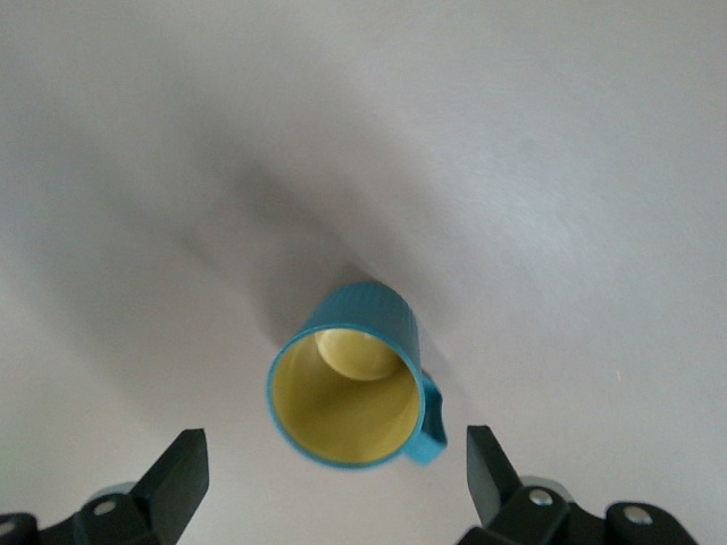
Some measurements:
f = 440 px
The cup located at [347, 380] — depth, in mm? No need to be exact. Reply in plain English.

Roughly 297 mm from the viewpoint.

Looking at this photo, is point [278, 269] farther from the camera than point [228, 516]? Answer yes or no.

no

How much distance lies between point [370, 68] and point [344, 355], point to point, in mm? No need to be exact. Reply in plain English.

It comes to 185 mm.

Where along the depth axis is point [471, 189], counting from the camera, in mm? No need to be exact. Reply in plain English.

That's 275 mm.

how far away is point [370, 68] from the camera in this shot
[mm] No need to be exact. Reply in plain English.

Point [370, 68] sits about 266 mm away.

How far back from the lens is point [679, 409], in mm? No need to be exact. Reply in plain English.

Close to 290 mm.

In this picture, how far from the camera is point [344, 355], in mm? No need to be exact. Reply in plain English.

300 mm, roughly.

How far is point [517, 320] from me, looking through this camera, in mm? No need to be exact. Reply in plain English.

Depth: 290 mm.

